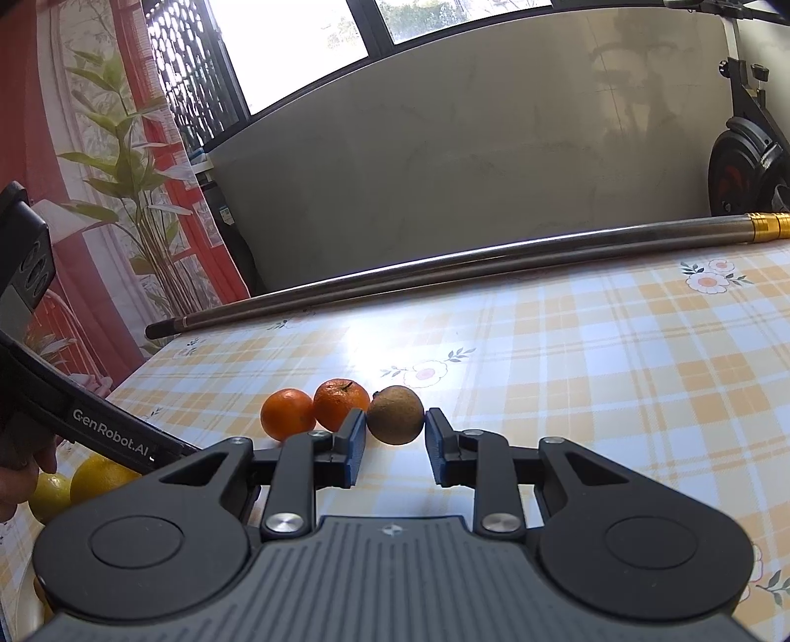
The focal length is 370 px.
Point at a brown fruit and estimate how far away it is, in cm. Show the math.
Location: (395, 414)
Edges: (395, 385), (395, 445)
Size in the image = 445 - 385 = 60 px
Physical size ≈ 2.5 cm
Depth = focal length * physical size / size in the image = 370 * 2.5 / 60 = 15.4 cm
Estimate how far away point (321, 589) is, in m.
0.040
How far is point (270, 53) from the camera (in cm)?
130.0
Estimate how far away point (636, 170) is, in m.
0.990
